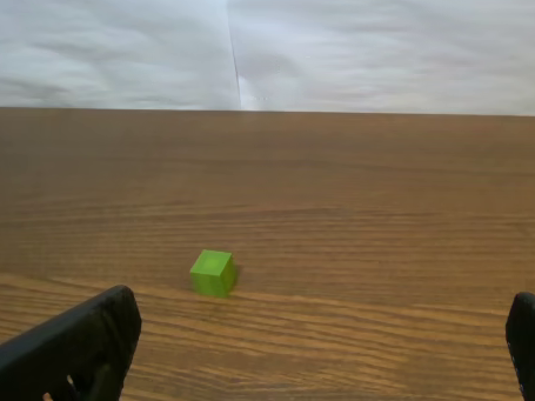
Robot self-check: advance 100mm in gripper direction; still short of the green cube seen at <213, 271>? Yep
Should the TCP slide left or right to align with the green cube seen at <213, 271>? Left
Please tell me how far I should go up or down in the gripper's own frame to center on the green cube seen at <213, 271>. Down by 131mm
